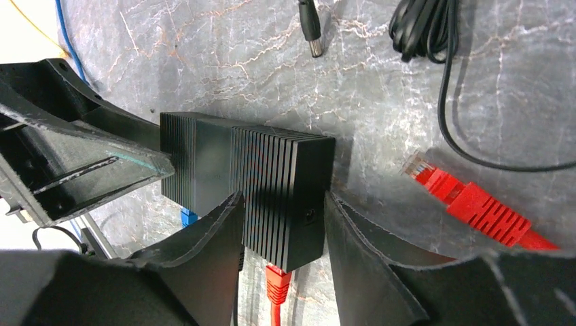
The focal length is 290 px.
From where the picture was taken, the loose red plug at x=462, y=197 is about ten centimetres away.
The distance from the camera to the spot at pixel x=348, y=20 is thirteen centimetres.
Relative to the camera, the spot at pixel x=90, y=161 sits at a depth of nineteen centimetres.
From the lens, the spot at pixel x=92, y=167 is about nineteen centimetres away.
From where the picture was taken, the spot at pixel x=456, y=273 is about four centimetres away.
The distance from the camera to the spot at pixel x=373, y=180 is thirteen centimetres.
